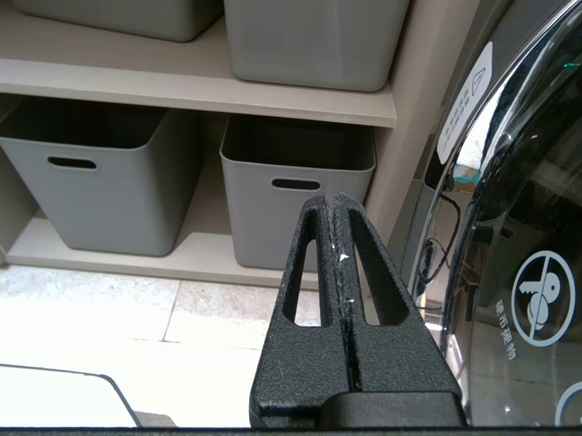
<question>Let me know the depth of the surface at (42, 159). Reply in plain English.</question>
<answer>The depth is 63.7cm.</answer>
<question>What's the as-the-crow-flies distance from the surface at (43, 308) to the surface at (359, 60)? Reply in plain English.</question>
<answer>Best guess: 74.2cm.</answer>
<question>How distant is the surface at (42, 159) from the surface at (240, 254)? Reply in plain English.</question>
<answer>My estimate is 38.2cm.</answer>
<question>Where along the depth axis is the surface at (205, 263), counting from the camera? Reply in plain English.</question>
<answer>I'd say 83.2cm.</answer>
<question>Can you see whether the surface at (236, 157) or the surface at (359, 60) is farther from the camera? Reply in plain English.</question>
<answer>It's the surface at (236, 157).</answer>
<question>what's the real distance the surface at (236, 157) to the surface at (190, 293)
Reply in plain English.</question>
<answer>~30.5cm</answer>
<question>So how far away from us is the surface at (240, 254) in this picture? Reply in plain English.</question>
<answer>Approximately 80.5cm.</answer>
